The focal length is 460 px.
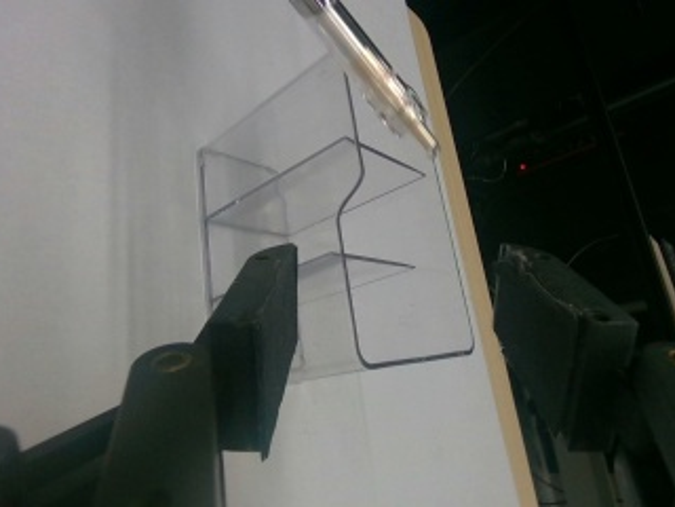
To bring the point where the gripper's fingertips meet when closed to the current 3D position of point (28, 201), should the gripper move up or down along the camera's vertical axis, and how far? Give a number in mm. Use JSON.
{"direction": "up", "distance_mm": 26}

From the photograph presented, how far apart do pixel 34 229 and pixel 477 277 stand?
0.438m

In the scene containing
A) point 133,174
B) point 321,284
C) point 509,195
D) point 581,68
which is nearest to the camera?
point 321,284

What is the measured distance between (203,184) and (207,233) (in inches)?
1.07

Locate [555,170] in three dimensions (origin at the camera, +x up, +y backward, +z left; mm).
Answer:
(407, -2191, -1067)

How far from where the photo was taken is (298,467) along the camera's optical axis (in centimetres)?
23.2

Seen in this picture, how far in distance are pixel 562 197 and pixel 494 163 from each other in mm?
384

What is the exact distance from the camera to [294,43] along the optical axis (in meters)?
0.345

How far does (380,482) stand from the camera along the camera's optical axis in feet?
0.890

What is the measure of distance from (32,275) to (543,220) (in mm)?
2299

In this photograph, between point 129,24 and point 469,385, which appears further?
point 469,385

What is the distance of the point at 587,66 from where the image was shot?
1.272 meters

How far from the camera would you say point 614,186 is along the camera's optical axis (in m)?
1.214

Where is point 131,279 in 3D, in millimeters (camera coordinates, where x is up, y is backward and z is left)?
(-11, -199, 87)

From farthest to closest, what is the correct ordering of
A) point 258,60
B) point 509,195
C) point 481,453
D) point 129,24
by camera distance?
point 509,195 > point 481,453 > point 258,60 > point 129,24

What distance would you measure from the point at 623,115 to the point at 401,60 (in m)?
1.935

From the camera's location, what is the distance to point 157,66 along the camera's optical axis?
24.3cm

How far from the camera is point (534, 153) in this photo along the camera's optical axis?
226.7cm

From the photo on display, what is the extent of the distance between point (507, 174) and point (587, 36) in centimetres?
91.3

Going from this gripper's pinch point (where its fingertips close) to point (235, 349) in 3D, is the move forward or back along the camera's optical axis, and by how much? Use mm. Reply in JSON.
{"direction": "back", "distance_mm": 42}

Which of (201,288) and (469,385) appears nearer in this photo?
(201,288)

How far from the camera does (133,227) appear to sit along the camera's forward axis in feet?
0.676

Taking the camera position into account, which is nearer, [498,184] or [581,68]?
[581,68]

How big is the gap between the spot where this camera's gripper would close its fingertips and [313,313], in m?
0.070

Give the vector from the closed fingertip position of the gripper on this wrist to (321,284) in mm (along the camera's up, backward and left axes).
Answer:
(-5, -66, 19)

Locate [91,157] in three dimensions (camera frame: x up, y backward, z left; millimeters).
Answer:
(41, -201, 106)

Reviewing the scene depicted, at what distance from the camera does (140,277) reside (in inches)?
7.93
